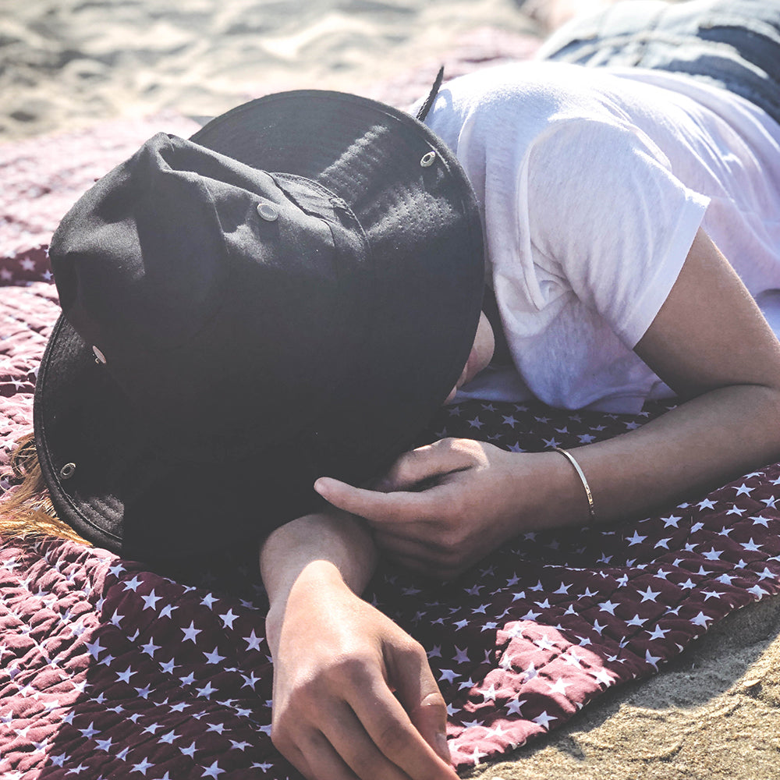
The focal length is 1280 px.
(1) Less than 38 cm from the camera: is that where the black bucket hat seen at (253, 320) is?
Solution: No
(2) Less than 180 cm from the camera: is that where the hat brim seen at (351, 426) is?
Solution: Yes
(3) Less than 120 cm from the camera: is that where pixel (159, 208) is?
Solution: Yes
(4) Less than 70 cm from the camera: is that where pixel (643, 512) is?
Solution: No
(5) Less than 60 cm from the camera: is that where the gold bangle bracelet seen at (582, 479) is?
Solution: No
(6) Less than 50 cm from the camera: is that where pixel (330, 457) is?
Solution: No
